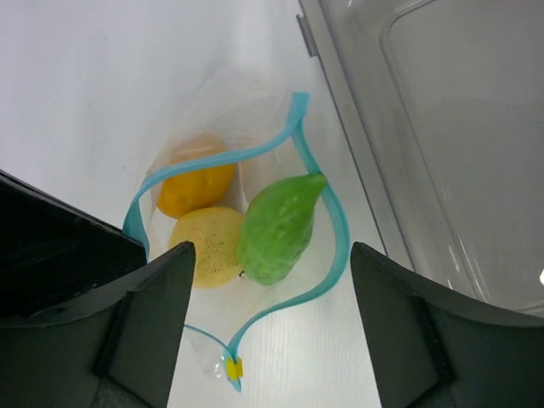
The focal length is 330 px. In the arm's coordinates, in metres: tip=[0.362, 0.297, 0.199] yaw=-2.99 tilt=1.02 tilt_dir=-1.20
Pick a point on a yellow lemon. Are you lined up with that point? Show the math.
Yellow lemon: at (212, 229)
Spot straight below the gripper: (337, 247)
Gap right in the picture ≈ -0.095 m
Gap up in the picture ≈ 0.016 m
Picture right, in the arm's axes = (cos(yaw), sin(yaw)) = (cos(-2.99), sin(-2.99)) = (-0.989, -0.151)
Picture up, in the arm's axes = (-sin(yaw), cos(yaw)) = (0.151, -0.989)
Move = gap right · picture right + gap up · picture up = -0.095 · (-0.989, -0.151) + 0.016 · (0.151, -0.989) = (0.096, -0.001) m
Target = tip + move = (0.362, 0.297) + (0.096, -0.001) = (0.458, 0.296) m
Distance to move = √(0.096² + (-0.001)²) = 0.096 m
Lined up (within 0.02 m)? 0.096 ≥ 0.02, so no
